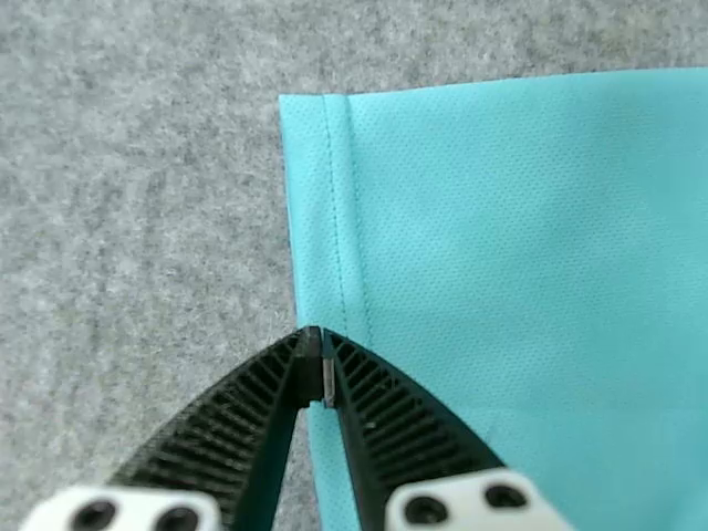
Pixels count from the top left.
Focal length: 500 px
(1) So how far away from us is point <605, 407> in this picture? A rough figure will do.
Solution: 14 centimeters
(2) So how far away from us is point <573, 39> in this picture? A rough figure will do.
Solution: 15 centimeters
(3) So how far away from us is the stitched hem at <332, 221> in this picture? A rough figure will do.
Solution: 14 centimeters
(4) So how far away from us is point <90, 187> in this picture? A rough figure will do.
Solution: 15 centimeters
